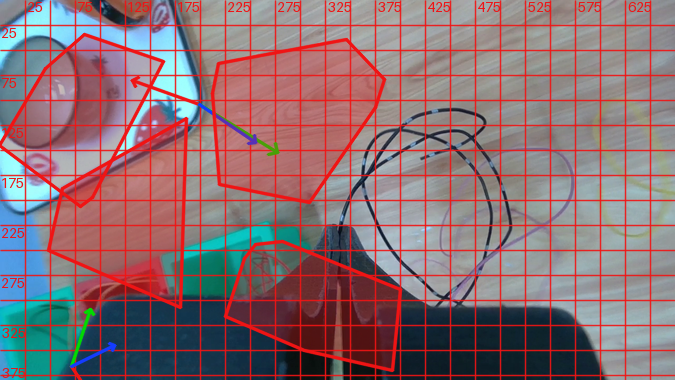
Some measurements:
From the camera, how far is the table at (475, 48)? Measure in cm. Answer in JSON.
{"estimate_cm": 31.9}
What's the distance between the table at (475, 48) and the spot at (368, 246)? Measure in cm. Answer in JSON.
{"estimate_cm": 21.6}
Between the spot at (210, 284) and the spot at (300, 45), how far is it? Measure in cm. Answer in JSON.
{"estimate_cm": 27.2}
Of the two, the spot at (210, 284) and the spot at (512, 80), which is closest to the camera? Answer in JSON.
{"estimate": "spot at (512, 80)"}
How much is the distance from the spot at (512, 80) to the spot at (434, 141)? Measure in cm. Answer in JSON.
{"estimate_cm": 8.8}
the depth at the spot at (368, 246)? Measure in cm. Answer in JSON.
{"estimate_cm": 34.8}
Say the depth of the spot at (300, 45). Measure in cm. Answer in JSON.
{"estimate_cm": 36.9}
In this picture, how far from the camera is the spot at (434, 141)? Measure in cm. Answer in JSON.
{"estimate_cm": 33.0}
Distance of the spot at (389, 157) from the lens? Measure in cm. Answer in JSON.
{"estimate_cm": 34.1}
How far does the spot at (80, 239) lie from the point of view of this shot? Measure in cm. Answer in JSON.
{"estimate_cm": 45.9}
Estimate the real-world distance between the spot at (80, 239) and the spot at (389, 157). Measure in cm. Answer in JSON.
{"estimate_cm": 43.1}
